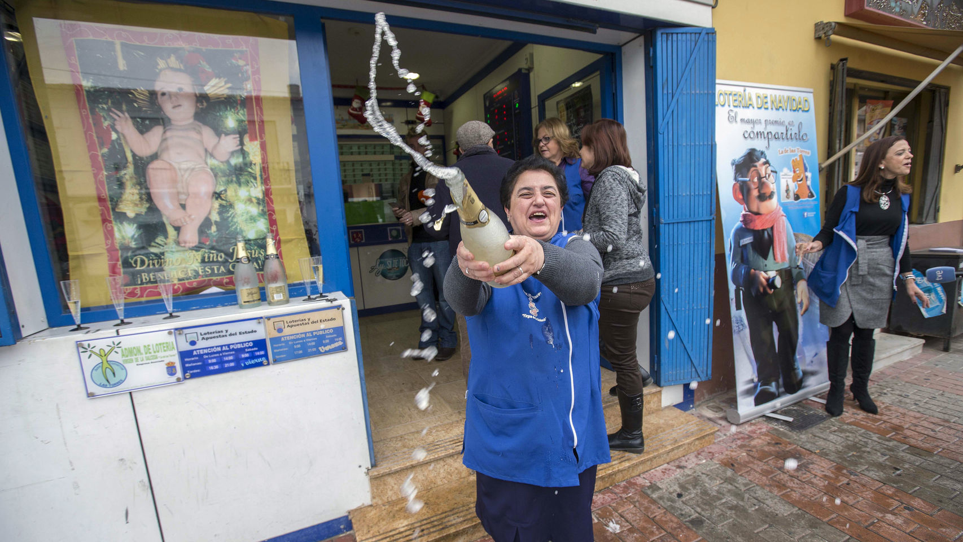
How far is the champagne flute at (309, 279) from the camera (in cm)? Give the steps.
Edge pixels: (307, 257), (312, 301)
True size ≈ 25.9 cm
Size in pixels = √((312 - 307)² + (301 - 257)²) = 44 px
Focal length ≈ 420 px
Distance from the camera = focal length × true size / size in pixels = 420 × 25.9 / 44 = 247.2 cm
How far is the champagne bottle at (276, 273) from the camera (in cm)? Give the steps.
Edge pixels: (270, 233), (278, 304)
True size ≈ 40.5 cm
Size in pixels = √((278 - 270)² + (304 - 233)²) = 71 px
Distance from the camera = focal length × true size / size in pixels = 420 × 40.5 / 71 = 239.6 cm
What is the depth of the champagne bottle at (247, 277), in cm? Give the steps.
Edge pixels: (240, 239), (250, 307)
True size ≈ 38.5 cm
Size in pixels = √((250 - 240)² + (307 - 239)²) = 69 px
Distance from the camera = focal length × true size / size in pixels = 420 × 38.5 / 69 = 234.3 cm
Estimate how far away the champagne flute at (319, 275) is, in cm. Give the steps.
Edge pixels: (315, 256), (321, 299)
True size ≈ 25.9 cm
Size in pixels = √((321 - 315)² + (299 - 256)²) = 43 px
Distance from the camera = focal length × true size / size in pixels = 420 × 25.9 / 43 = 253.0 cm
